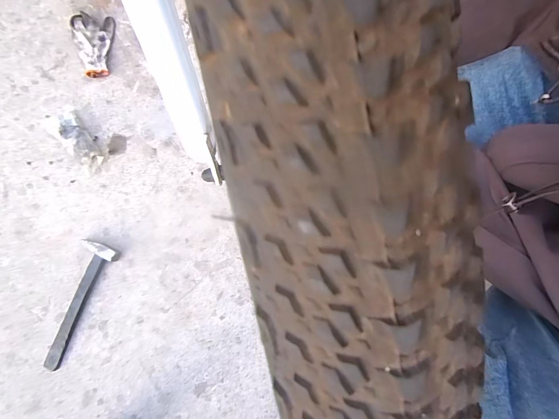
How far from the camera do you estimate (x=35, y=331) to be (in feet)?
2.12

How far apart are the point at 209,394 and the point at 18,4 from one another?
40.36 inches

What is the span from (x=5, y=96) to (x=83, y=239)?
0.40 meters

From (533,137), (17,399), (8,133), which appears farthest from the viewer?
(8,133)

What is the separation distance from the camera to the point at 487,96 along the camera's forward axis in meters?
0.42

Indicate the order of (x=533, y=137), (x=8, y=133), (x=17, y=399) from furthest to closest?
1. (x=8, y=133)
2. (x=17, y=399)
3. (x=533, y=137)

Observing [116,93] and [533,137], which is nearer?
[533,137]

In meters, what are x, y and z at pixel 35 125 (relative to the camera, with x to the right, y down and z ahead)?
(-0.564, -0.194, 0.723)

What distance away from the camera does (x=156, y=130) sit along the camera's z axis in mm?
733

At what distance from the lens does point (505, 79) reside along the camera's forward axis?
16.30 inches

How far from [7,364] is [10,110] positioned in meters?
0.56

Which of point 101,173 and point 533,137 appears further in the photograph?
point 101,173

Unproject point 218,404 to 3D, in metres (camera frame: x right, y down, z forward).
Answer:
(-0.124, 0.398, 0.637)

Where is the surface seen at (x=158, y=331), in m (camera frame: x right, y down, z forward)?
(-0.256, 0.257, 0.658)

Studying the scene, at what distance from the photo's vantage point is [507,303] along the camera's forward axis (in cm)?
30.6

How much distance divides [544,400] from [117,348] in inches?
27.49

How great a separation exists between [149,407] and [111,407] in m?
0.08

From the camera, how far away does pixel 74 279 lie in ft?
2.19

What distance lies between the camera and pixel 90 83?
2.440ft

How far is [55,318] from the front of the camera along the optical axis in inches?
25.68

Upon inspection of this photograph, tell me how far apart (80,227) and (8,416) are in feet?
1.28

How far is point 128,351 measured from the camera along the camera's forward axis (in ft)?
2.13

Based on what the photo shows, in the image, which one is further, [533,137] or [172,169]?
[172,169]
